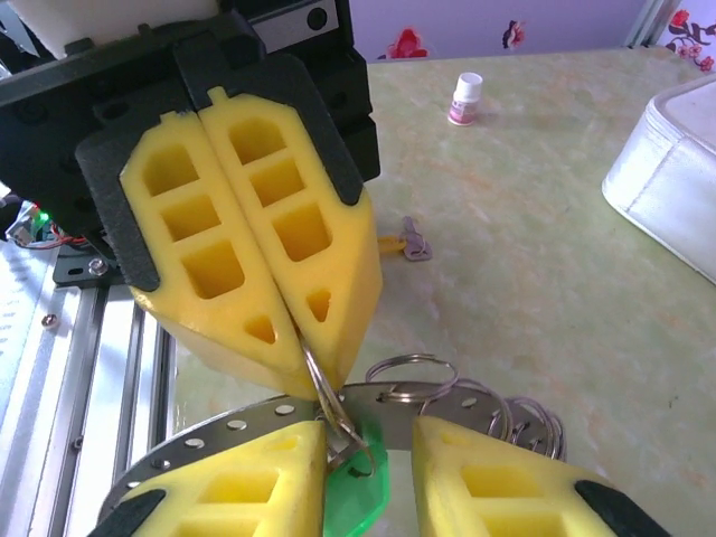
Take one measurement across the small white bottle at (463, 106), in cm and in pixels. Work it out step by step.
True size ≈ 5.7 cm
Edges: (459, 125), (473, 72)
Size in the image = √((473 - 459)² + (125 - 72)²) = 55 px
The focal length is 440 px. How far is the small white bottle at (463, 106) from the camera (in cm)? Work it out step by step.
Depth = focal length · true size / size in the image = 440 · 5.7 / 55 = 45.6 cm
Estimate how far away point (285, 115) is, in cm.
9.7
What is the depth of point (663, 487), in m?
0.264
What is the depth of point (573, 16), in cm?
68.7
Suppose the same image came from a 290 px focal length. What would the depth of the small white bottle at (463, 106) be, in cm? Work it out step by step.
Depth = focal length · true size / size in the image = 290 · 5.7 / 55 = 30.1 cm
